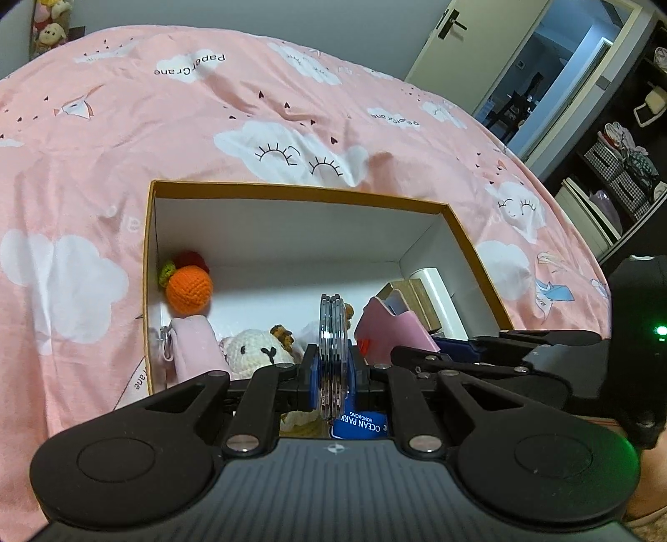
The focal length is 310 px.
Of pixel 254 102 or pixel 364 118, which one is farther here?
pixel 364 118

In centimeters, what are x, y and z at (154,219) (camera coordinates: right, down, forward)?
(-14.0, -4.6, 21.0)

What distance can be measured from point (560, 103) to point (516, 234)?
3081 millimetres

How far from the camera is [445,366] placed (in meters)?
0.164

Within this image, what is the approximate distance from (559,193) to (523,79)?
3.184 metres

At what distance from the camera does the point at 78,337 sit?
17.8 centimetres

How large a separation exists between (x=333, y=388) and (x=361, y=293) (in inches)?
8.63

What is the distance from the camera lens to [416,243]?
0.374 metres

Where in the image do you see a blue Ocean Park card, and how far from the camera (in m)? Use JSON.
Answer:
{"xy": [361, 423], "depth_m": 0.195}

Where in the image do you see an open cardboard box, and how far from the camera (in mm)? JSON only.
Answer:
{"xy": [300, 192], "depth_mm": 247}

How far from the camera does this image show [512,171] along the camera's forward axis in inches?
32.42

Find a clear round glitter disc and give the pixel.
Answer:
(332, 334)

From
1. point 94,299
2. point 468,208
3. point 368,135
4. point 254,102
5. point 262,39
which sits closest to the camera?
point 94,299

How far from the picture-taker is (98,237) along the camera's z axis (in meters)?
0.222

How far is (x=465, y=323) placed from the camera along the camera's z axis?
31.2cm

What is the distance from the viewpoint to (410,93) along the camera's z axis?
104.5 cm

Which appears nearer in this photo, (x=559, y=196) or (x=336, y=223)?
(x=336, y=223)

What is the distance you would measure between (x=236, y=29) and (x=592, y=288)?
2.025 m

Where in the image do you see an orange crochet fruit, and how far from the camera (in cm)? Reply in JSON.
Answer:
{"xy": [188, 288], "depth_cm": 23.9}

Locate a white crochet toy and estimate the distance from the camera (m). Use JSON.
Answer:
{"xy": [254, 350], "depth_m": 0.222}

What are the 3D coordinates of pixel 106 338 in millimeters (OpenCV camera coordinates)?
(-182, 48, 196)

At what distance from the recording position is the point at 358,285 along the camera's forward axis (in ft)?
1.175
